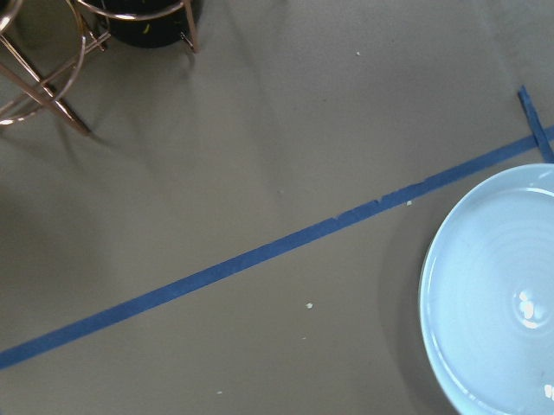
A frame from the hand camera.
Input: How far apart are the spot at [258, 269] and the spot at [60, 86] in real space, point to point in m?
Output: The distance separating the spot at [258, 269] and the spot at [60, 86] is roughly 0.171m.
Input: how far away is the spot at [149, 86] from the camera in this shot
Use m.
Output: The depth at the spot at [149, 86] is 0.262m.
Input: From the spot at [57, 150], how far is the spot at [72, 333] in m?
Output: The Euclidean distance from the spot at [57, 150] to the spot at [72, 333] measures 0.112m.
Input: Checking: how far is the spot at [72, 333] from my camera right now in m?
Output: The spot at [72, 333] appears at a camera distance of 0.242m.
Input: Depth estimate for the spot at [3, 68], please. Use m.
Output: The spot at [3, 68] has a depth from the camera of 0.250m.
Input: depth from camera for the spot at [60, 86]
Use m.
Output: The z-distance from the camera to the spot at [60, 86] is 0.254m.
